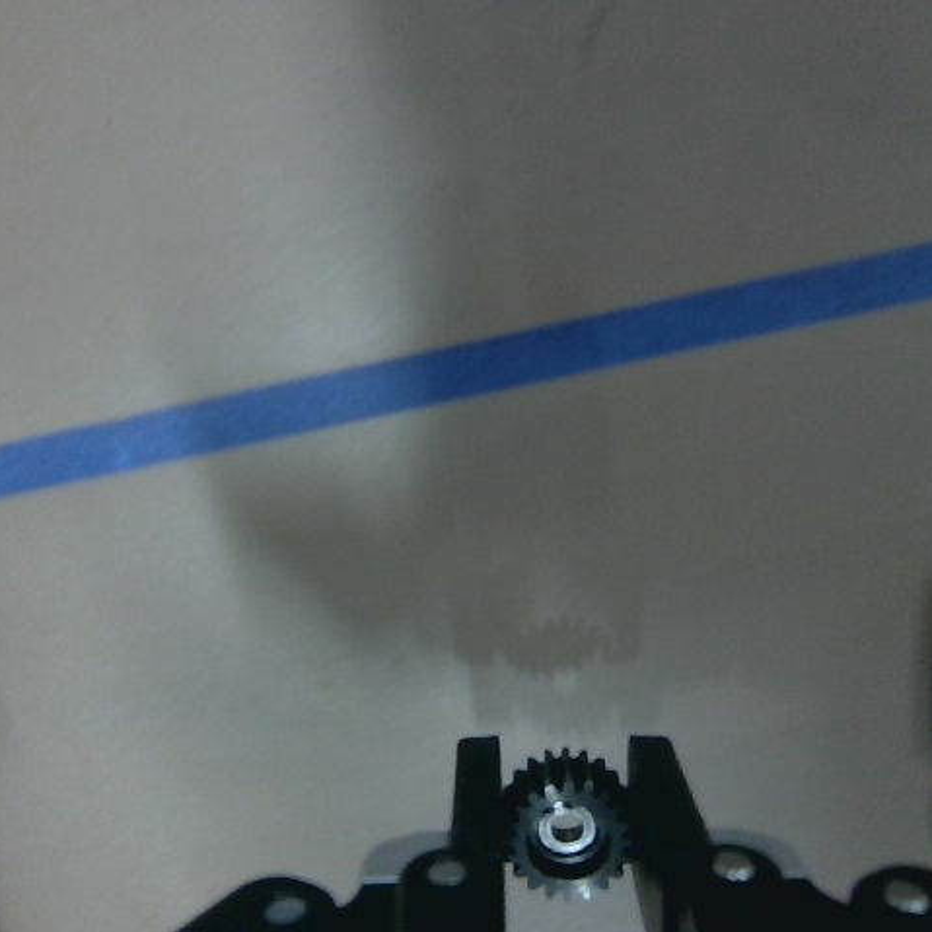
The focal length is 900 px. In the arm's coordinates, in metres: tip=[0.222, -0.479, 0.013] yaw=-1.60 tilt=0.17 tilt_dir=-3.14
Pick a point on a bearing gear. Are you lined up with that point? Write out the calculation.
Bearing gear: pixel (567, 831)
Where the gripper would land: (563, 793)
Offset right in the picture ≈ 0.000 m
Offset up in the picture ≈ 0.000 m
Picture right, in the arm's axes = (cos(yaw), sin(yaw)) = (cos(-1.60), sin(-1.60)) = (-0.029, -1.000)
Picture up, in the arm's axes = (-sin(yaw), cos(yaw)) = (1.000, -0.029)
Move = offset right · picture right + offset up · picture up = 0.000 · (-0.029, -1.000) + 0.000 · (1.000, -0.029) = (0.000, 0.000) m
Target = tip + move = (0.222, -0.479) + (0.000, 0.000) = (0.222, -0.479) m
Length of the move = √(0.000² + 0.000²) = 0.000 m
Lined up (within 0.02 m)? 0.000 < 0.02, so yes
